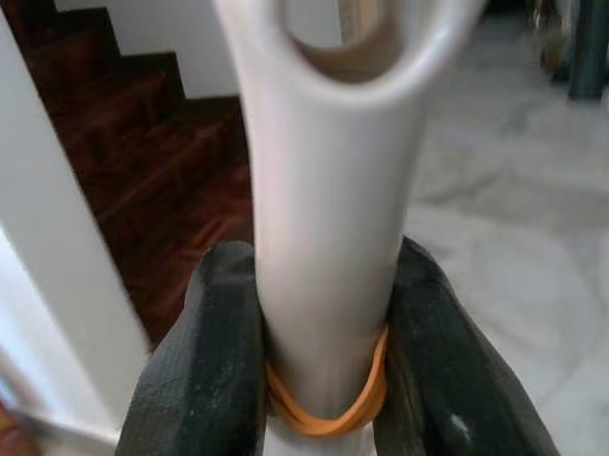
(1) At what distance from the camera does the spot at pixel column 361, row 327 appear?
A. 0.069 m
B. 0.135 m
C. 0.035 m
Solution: A
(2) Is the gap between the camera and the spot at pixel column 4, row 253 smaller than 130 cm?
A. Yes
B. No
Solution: A
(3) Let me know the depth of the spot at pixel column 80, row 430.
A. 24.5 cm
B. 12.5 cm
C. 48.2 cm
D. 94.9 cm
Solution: D
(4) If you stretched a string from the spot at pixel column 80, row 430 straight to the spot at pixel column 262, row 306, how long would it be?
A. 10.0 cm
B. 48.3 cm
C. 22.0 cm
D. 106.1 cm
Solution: D
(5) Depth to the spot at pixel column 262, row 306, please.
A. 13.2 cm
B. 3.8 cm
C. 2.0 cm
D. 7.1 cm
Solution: D
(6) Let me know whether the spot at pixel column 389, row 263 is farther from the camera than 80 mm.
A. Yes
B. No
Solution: B
